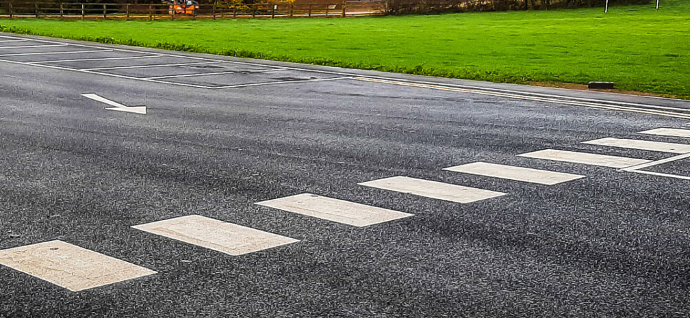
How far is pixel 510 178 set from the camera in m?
10.2

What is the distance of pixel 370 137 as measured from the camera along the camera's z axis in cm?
1295

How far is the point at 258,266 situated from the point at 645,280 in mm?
2754

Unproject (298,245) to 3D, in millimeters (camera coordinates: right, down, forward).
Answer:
(-378, 696, 7238)

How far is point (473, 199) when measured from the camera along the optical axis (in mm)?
9105

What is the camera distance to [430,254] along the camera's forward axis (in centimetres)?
711

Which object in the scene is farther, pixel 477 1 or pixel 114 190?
pixel 477 1

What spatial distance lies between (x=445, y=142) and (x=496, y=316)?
689 centimetres

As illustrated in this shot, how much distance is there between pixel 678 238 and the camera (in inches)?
310

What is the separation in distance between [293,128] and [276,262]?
23.1 ft

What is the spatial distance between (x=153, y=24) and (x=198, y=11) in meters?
13.4

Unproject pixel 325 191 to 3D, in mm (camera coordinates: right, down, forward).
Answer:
(-210, 337, 9301)

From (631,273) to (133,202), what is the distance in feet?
14.7

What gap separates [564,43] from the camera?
3431cm

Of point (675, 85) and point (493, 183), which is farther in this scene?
point (675, 85)

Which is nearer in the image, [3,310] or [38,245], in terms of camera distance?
[3,310]

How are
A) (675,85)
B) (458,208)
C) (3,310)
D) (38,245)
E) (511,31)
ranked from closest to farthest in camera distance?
1. (3,310)
2. (38,245)
3. (458,208)
4. (675,85)
5. (511,31)

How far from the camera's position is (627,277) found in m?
6.75

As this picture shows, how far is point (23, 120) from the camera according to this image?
13.9 metres

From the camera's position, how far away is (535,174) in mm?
10508

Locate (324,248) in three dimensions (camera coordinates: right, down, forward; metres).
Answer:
(-0.17, 0.71, 7.19)

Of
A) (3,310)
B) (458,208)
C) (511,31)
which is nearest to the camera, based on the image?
(3,310)

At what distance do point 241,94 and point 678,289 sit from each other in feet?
42.0
